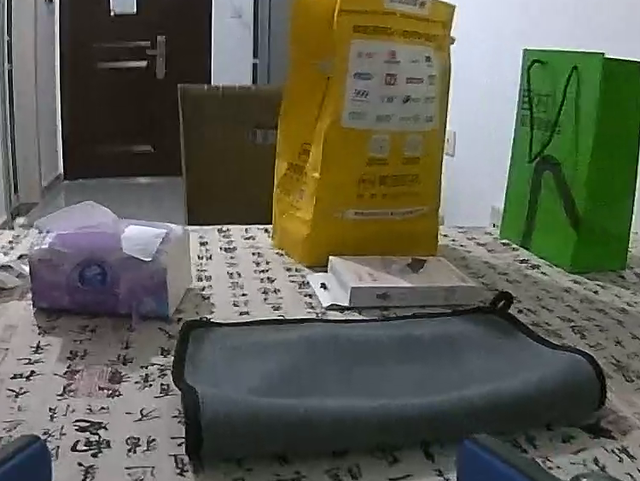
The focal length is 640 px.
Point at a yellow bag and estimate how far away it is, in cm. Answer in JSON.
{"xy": [363, 141], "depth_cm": 65.9}
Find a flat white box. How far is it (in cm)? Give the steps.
Pixel: (400, 282)
Opposite edges: (328, 282), (472, 282)
Span in the image = 472 − 328 = 144 px
True span ≈ 14.6 cm
Depth = focal length × true span / span in the image = 640 × 14.6 / 144 = 64.9 cm
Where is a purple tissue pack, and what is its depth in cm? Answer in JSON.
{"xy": [111, 271], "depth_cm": 55.4}
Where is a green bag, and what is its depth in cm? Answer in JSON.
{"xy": [575, 160], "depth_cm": 70.3}
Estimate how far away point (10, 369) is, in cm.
47.0
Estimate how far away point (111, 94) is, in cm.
468.5
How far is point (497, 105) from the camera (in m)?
1.759
